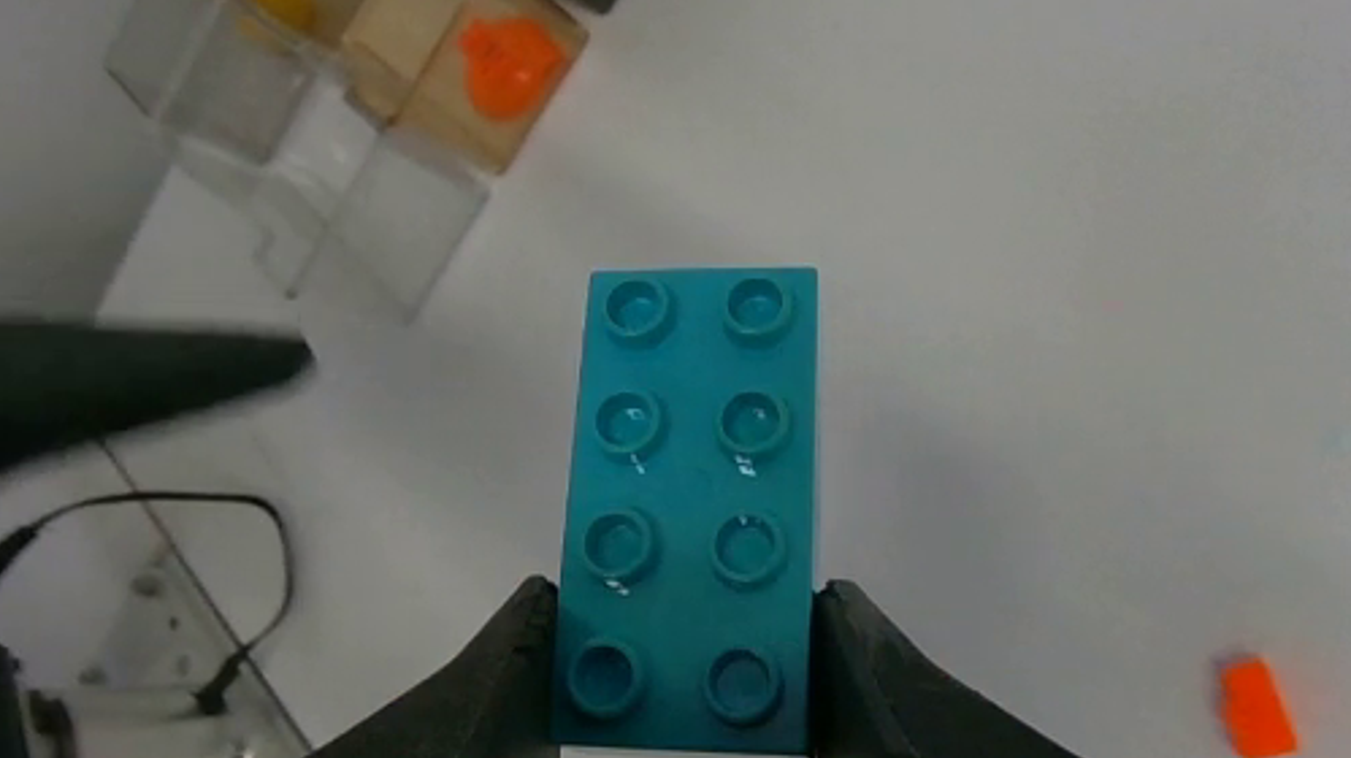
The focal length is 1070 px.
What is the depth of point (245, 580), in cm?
51.0
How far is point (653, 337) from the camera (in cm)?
14.0
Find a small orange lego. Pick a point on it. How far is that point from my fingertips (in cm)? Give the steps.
Where the fingertips would meet: pixel (689, 605), depth ≈ 14.9 cm
Small orange lego: pixel (513, 52), depth ≈ 42.9 cm
Ahead = object depth - fingertip depth = 42.9 - 14.9 = 28.0 cm
Right of the fingertips ≈ -7.5 cm
Down from the fingertips ≈ -17.9 cm
Total distance = √(ahead² + right² + down²) = √(28.0² + (-7.5)² + (-17.9)²) = 34.1 cm
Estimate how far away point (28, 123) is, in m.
0.632
